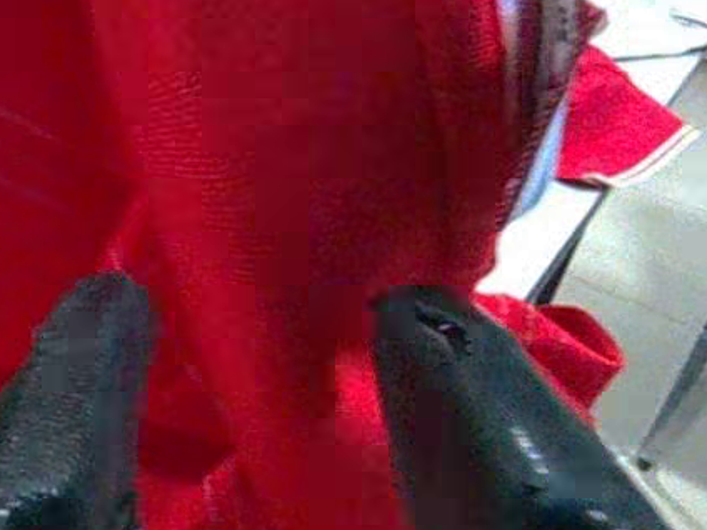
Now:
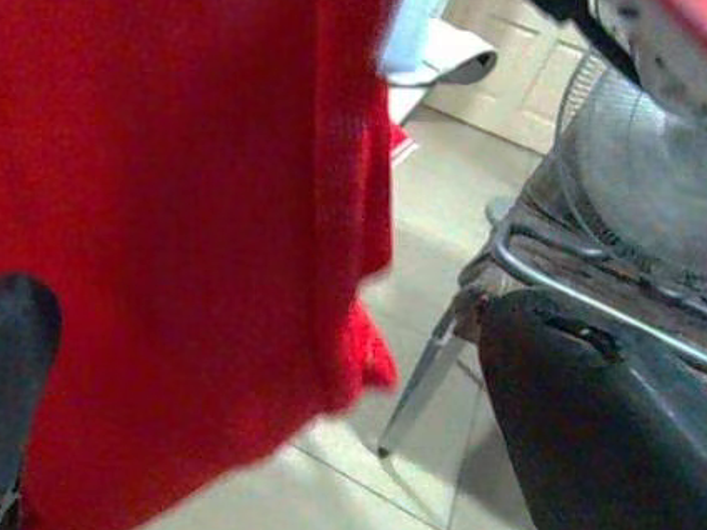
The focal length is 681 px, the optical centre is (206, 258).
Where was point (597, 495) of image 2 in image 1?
on the gripper
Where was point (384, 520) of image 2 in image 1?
out of view
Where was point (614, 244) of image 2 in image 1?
out of view
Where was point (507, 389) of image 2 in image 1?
on the gripper
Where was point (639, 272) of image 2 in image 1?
out of view
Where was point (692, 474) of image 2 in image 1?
on the gripper
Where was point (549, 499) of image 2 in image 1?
on the gripper
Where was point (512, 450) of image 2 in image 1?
on the gripper
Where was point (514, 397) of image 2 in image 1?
on the gripper
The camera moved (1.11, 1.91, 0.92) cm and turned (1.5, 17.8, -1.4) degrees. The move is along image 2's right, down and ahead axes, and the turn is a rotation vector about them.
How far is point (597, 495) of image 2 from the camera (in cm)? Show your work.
Same point in image 1: it moves with the camera, so can't triangulate
Depth by eye ≈ 7.0 cm
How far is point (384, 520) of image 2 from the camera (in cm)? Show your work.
Same point in image 1: out of view, so can't triangulate
Depth by eye ≈ 92.5 cm
